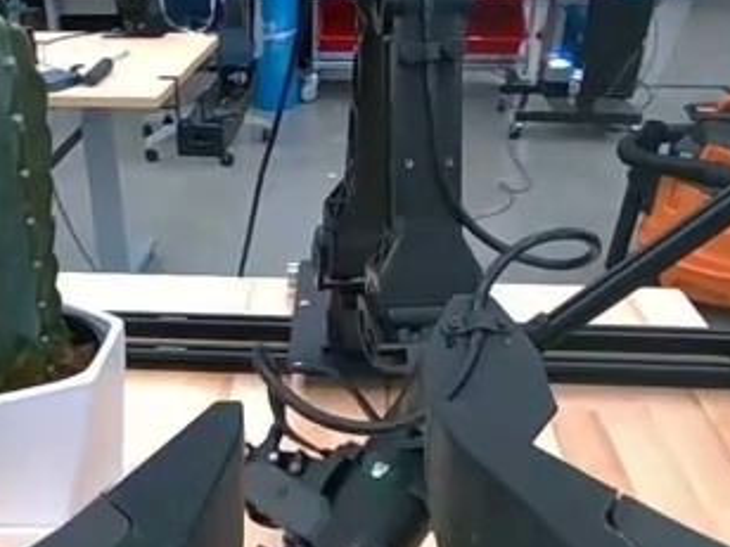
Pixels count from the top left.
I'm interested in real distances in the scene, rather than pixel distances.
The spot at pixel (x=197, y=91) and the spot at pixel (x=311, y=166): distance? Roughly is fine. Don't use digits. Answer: one hundred thirty-nine centimetres
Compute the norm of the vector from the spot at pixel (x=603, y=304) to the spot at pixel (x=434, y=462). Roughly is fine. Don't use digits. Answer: sixty-two centimetres
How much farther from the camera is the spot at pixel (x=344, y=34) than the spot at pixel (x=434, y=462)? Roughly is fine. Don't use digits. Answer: four hundred nineteen centimetres
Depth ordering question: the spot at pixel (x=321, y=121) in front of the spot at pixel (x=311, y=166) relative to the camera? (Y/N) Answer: N
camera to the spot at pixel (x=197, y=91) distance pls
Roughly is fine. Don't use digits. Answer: two hundred twenty-nine centimetres
